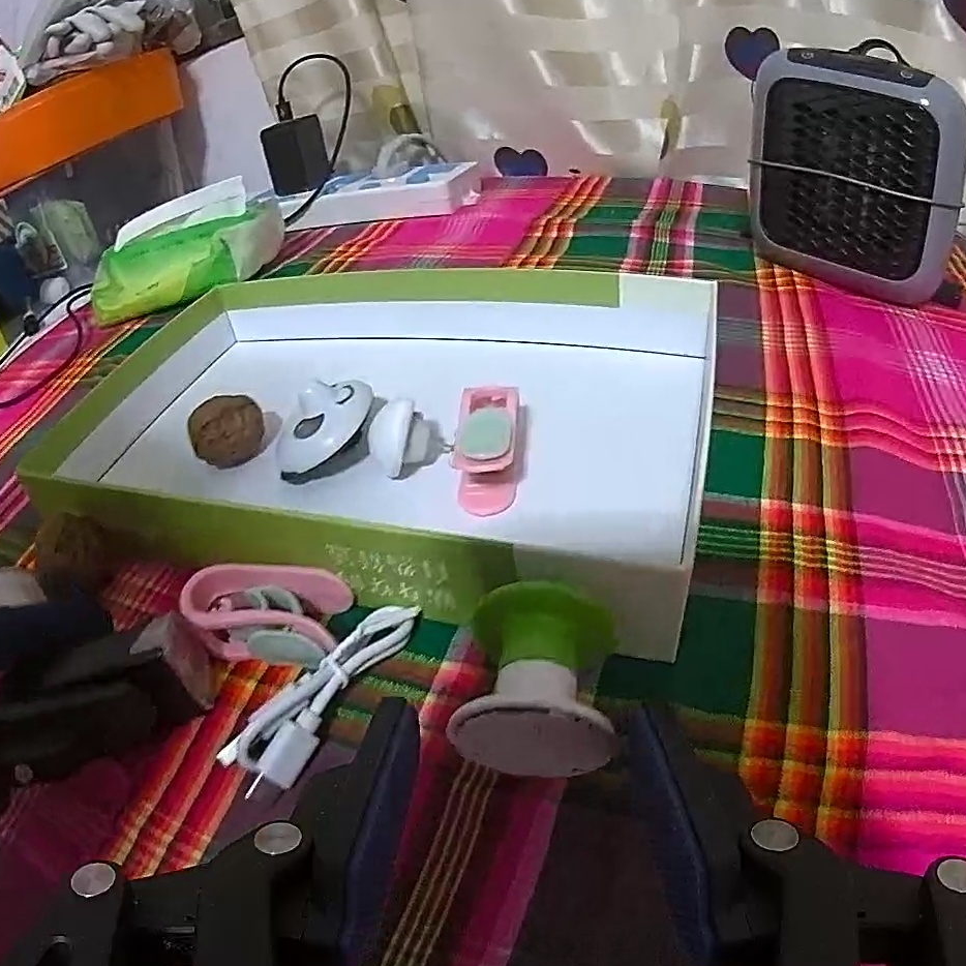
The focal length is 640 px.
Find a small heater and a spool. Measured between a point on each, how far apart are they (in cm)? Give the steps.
Small heater: at (858, 139), depth ~ 23.1 cm
Spool: at (542, 634), depth ~ 13.2 cm
Difference in the image plane ~ 27.6 cm
Depth difference = 23.1 - 13.2 = 9.9 cm
Total distance = sqrt(difference in the image plane**2 + depth difference**2) = sqrt(27.6**2 + 9.9**2) = 29.3 cm
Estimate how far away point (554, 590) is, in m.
0.134
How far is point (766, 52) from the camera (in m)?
0.328
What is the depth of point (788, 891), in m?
0.065
